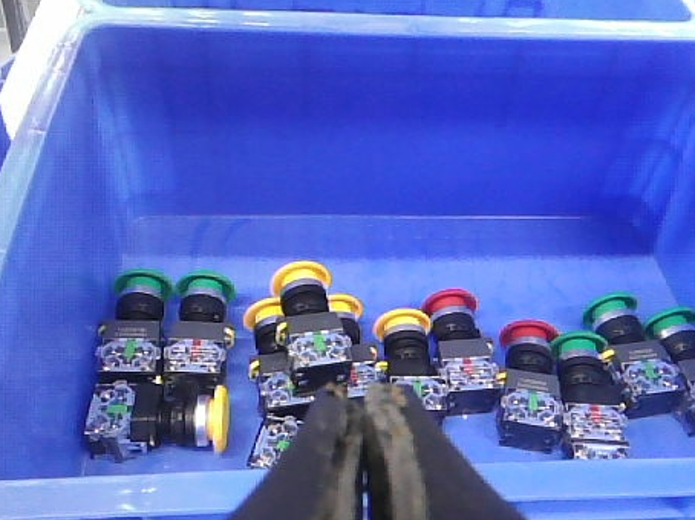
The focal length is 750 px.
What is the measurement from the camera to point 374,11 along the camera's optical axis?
0.800m

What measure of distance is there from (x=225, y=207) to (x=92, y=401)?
0.192 m

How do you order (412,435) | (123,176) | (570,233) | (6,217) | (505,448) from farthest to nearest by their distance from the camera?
(570,233), (123,176), (505,448), (6,217), (412,435)

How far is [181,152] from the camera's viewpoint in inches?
20.72

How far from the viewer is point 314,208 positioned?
0.574 m

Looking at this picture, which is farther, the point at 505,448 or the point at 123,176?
the point at 123,176

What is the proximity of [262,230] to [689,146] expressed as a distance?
0.311 m

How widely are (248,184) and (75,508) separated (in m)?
0.334

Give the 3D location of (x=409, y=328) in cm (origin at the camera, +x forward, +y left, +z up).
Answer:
(47.6, -3.9, -4.3)

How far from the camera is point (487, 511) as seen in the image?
73 mm

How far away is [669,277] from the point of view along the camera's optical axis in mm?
549

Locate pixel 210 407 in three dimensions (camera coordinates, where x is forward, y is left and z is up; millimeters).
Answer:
(422, 77, -83)

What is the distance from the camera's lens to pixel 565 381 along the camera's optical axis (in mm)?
459

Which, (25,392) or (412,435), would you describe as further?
(25,392)

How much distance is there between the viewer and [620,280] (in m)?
0.554

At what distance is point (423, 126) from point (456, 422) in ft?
0.669

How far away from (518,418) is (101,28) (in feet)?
1.108

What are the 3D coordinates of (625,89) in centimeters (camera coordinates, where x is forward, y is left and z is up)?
(51.2, -19.0, 11.6)

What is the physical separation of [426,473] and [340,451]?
0.014 metres

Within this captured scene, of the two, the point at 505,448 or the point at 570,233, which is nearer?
the point at 505,448

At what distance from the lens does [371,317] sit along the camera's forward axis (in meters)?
0.516

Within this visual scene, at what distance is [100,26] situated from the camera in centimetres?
45.4

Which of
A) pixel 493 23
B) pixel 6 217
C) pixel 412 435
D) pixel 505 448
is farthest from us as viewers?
pixel 493 23
